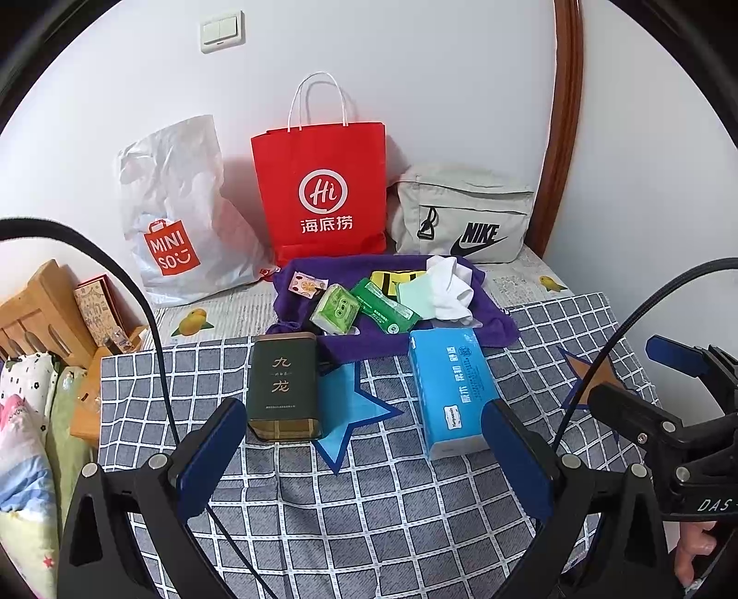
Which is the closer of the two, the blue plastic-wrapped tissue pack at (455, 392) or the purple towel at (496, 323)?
blue plastic-wrapped tissue pack
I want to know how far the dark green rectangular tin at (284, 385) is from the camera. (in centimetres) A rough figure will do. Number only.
29
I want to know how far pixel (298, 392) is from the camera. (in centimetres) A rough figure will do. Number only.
29
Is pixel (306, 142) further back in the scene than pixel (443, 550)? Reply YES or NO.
YES.
